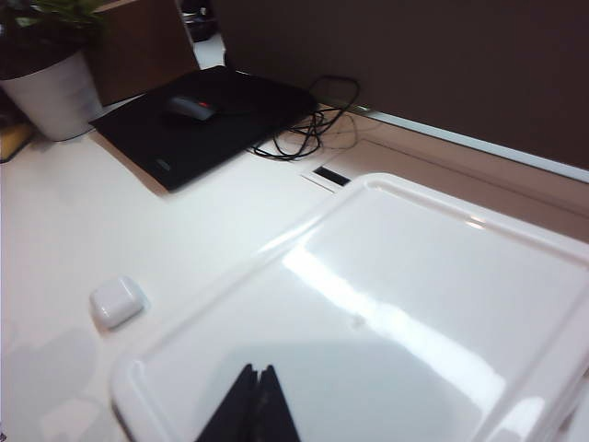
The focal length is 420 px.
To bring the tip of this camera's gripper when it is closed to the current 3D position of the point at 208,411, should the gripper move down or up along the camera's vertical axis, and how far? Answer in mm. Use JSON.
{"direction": "down", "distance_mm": 30}

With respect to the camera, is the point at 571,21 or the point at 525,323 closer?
the point at 525,323

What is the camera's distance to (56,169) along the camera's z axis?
72.8 centimetres

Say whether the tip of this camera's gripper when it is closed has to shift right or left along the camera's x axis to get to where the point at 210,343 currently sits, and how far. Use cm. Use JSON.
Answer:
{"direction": "left", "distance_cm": 2.7}

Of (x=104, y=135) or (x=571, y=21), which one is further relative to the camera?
(x=104, y=135)

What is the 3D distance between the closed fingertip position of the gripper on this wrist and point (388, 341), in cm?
7.3

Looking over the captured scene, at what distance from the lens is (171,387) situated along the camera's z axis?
15.7 cm

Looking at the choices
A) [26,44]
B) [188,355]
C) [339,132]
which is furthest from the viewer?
[26,44]

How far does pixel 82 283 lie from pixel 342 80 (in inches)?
17.17

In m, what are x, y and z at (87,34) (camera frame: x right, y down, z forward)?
(-0.396, -0.346, 0.786)

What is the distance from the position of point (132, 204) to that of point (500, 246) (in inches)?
20.17

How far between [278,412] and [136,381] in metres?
0.104

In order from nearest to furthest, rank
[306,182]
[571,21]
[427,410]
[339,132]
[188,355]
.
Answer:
1. [427,410]
2. [188,355]
3. [571,21]
4. [306,182]
5. [339,132]

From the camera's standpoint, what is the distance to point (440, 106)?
0.502 meters

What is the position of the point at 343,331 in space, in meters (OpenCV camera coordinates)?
(0.017, 0.043, 0.162)

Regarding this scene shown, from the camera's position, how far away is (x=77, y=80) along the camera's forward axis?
2.613 feet

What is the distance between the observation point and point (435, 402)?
135mm

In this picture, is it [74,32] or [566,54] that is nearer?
[566,54]

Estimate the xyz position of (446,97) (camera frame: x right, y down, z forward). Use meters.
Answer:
(0.170, -0.142, 0.487)

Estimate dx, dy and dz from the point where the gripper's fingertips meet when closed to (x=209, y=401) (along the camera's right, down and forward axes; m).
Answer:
(-0.023, 0.028, 0.054)

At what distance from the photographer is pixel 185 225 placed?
51.8 centimetres

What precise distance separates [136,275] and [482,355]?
40.2cm

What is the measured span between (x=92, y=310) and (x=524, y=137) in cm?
48.4

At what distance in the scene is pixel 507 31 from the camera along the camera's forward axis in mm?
390

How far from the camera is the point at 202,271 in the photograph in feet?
1.463

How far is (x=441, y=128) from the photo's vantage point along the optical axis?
1.710ft

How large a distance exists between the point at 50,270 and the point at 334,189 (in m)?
0.357
